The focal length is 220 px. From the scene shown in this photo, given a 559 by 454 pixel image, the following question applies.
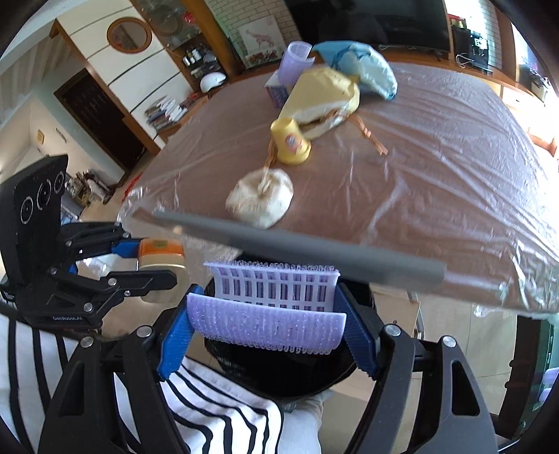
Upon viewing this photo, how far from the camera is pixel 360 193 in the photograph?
0.570 feet

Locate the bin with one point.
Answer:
(280, 374)

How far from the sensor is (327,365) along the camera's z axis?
241 millimetres

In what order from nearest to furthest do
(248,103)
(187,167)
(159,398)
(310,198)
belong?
(159,398), (310,198), (187,167), (248,103)

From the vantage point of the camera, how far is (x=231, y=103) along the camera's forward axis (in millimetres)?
406

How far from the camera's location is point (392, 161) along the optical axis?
0.579ft

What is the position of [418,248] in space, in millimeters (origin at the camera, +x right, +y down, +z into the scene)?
(109, 9, 131)

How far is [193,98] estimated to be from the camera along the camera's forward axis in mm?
1771

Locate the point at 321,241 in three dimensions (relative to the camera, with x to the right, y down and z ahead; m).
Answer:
(0.035, 0.004, 0.145)

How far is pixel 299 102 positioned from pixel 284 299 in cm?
24.1

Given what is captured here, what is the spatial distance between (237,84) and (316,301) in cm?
61.2

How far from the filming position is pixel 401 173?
16.7 centimetres

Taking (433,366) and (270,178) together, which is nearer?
(433,366)

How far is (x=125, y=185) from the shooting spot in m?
2.58

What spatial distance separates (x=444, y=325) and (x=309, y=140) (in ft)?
3.32

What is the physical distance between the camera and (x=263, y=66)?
1536 millimetres

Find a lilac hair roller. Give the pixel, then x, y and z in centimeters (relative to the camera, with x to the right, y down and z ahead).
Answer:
[269,311], at (0.0, 3.0, 8.1)

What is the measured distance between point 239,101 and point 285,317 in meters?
0.46
